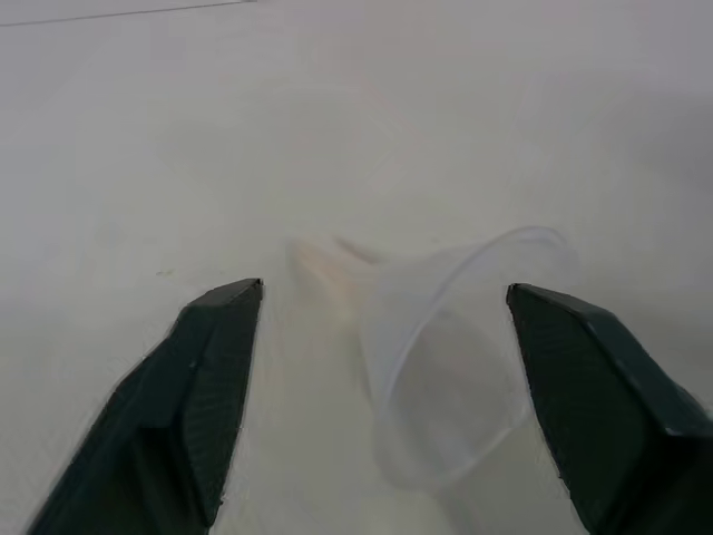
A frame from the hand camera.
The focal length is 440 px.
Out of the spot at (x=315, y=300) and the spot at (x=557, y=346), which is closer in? spot at (x=557, y=346)
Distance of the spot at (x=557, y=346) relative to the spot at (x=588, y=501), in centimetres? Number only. 2.6
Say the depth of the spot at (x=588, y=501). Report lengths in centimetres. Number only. 6.9
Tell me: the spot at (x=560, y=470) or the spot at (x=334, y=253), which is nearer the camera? spot at (x=560, y=470)
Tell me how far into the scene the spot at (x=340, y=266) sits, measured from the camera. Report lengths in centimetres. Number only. 16.6
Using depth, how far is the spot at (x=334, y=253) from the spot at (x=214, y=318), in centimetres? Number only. 10.1
